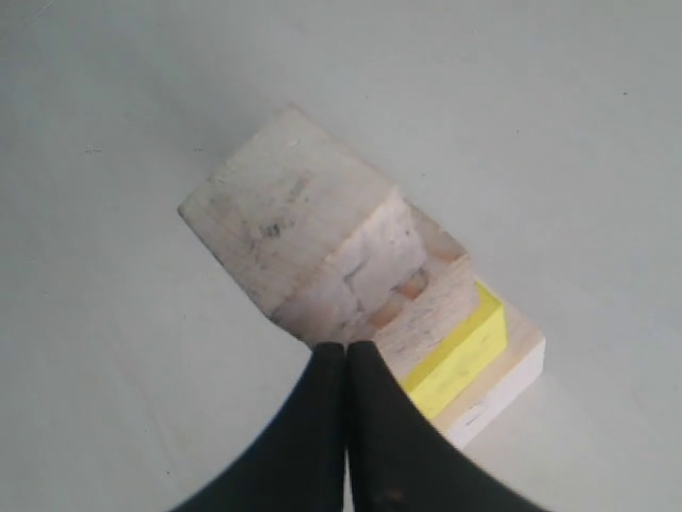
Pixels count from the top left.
- the surface at x=173, y=336 depth value (cm): 38
- the tower at x=352, y=268 depth value (cm): 12
- the surface at x=522, y=21 depth value (cm): 39
- the surface at x=59, y=264 depth value (cm): 45
- the surface at x=679, y=313 depth value (cm): 28
- the surface at x=321, y=164 depth value (cm): 12
- the surface at x=141, y=483 distance from the tower at x=352, y=268 (cm): 31
